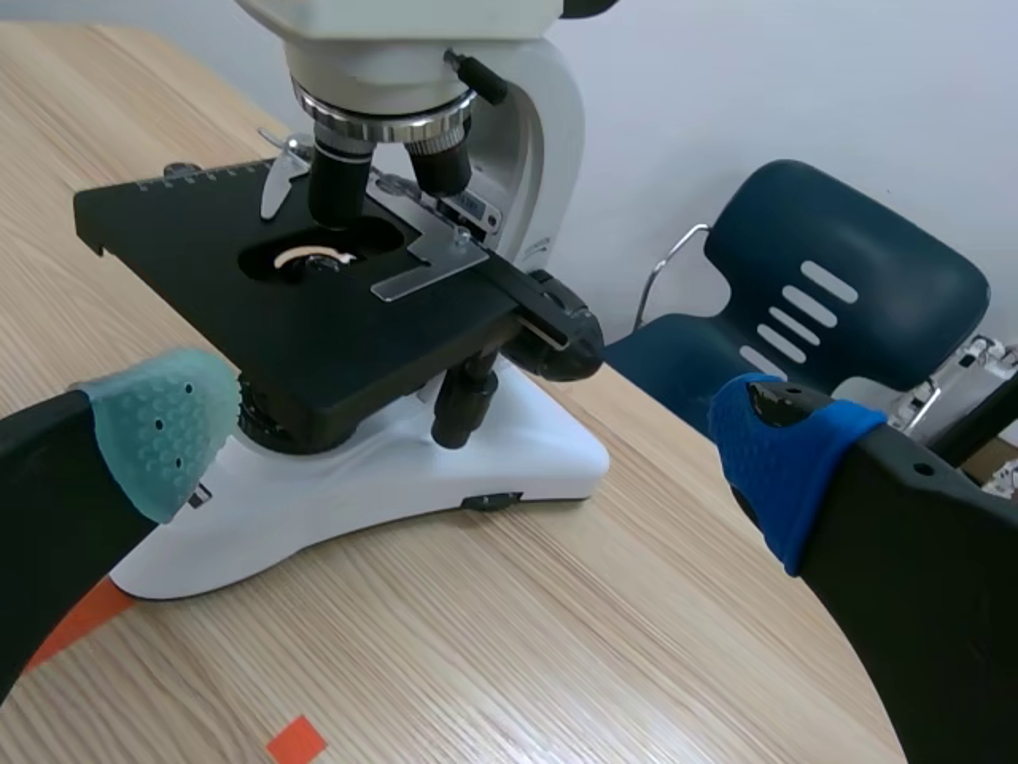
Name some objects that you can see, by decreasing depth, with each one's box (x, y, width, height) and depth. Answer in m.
- dark blue plastic chair: [604, 161, 385, 274]; 1.090 m
- orange tape: [25, 578, 110, 94]; 0.296 m
- white microscope: [75, 0, 539, 600]; 0.248 m

